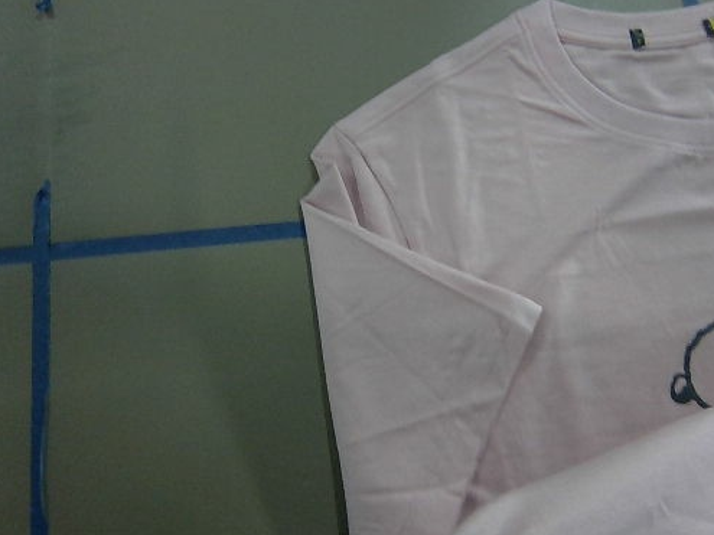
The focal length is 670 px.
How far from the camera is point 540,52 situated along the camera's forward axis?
39.8cm

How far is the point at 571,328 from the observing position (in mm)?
369

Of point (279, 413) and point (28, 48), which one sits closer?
point (279, 413)

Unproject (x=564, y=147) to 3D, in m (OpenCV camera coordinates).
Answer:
(0.122, -0.070, 0.388)

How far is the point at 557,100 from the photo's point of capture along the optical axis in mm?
393

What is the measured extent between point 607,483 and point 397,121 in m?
0.226

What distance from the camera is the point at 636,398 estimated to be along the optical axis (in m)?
0.361

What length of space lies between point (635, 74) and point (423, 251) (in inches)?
6.64

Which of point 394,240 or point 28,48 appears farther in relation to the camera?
point 28,48

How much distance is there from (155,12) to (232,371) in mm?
224

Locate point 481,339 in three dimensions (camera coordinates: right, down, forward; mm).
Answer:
(68, 40, 369)

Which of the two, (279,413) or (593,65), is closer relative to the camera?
(279,413)

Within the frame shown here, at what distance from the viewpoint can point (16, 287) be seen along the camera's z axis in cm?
38.6

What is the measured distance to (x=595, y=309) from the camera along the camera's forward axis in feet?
1.216

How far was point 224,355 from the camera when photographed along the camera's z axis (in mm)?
374

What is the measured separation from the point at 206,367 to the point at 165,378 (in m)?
0.023

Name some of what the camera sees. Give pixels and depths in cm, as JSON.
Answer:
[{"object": "shirt", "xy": [571, 293], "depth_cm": 37.3}]

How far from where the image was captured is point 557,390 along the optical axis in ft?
1.189
